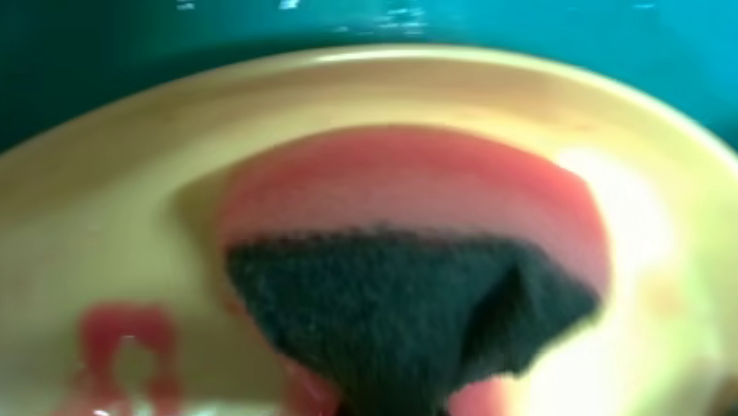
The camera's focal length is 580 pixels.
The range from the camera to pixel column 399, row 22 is 0.085 m.
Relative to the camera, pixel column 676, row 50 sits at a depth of 0.099 m.
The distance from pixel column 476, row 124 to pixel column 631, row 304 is 0.051 m.
